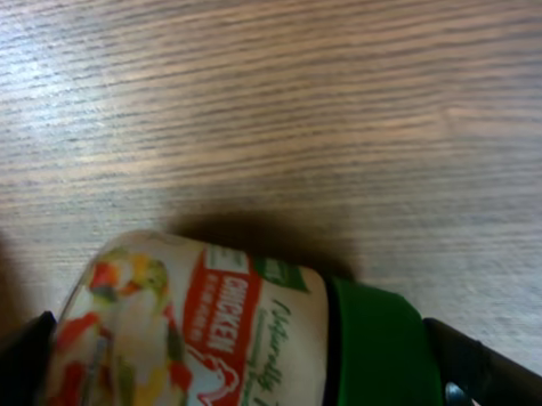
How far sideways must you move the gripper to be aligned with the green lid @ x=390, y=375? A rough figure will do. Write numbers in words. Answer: Right by thirty-three millimetres.
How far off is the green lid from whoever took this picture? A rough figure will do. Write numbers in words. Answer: Seventy-seven millimetres.
